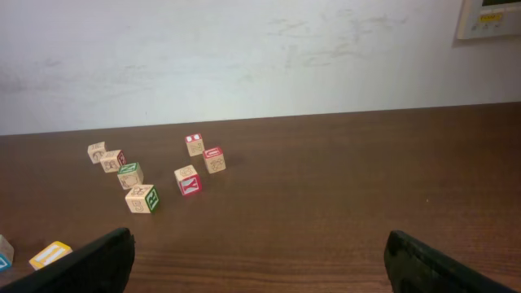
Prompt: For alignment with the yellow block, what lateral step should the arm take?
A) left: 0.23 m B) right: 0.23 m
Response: A) left: 0.23 m

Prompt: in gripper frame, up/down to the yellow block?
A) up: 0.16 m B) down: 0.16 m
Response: B) down: 0.16 m

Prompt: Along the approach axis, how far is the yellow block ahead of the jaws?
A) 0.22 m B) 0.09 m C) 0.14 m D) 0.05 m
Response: C) 0.14 m

